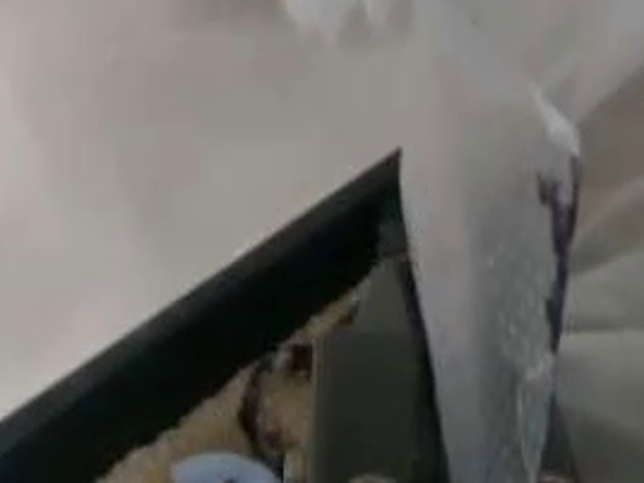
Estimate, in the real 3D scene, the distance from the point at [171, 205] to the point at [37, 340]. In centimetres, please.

6.9 centimetres

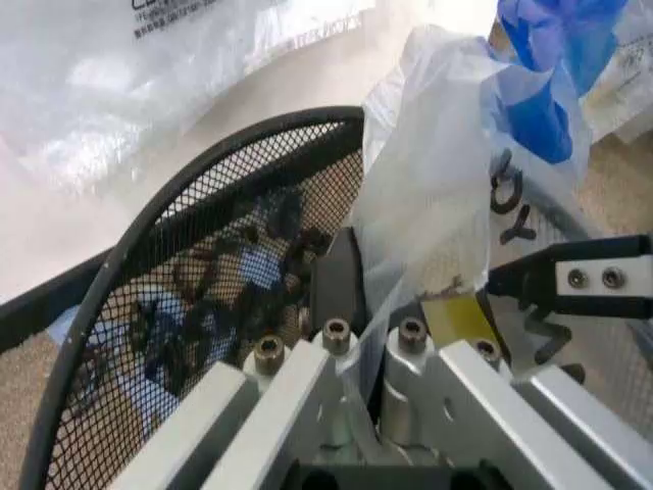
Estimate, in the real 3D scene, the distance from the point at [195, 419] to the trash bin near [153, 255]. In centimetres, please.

42.2 centimetres

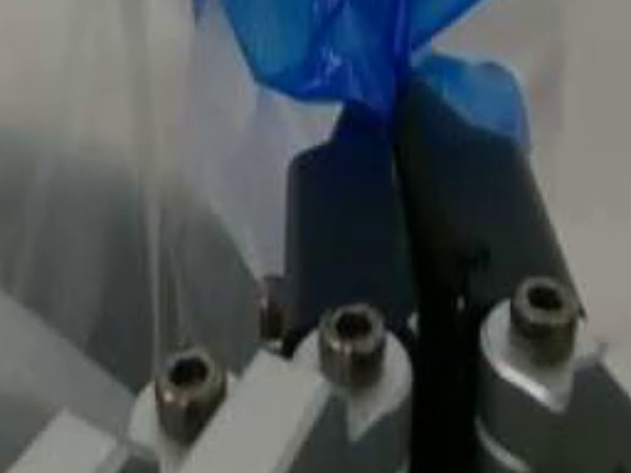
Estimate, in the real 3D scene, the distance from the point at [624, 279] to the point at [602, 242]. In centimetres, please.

3.0 centimetres

